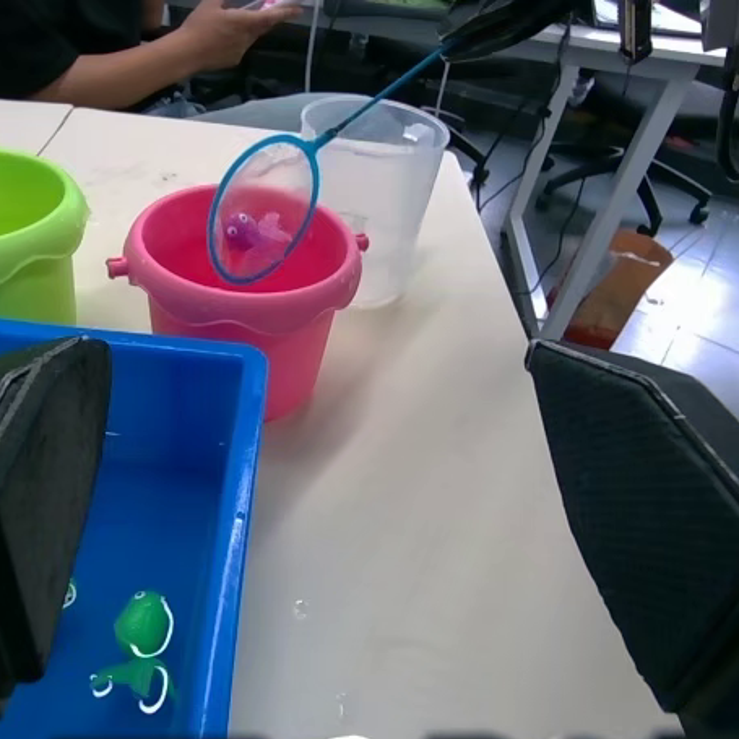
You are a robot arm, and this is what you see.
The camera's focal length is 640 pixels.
**Question:** How wide do my fingers need to spread to hold the green fish at x=145, y=624? Roughly is fine.
**Answer:** About 20 millimetres across.

**Question:** How far is the pink bucket at x=281, y=315 from the green fish at x=145, y=624? Roughly is fine.
**Answer:** Just about 134 millimetres.

**Question:** Which is farther away in this picture, the pink bucket or the green fish at x=145, y=624?
**Answer:** The pink bucket sits farther back.

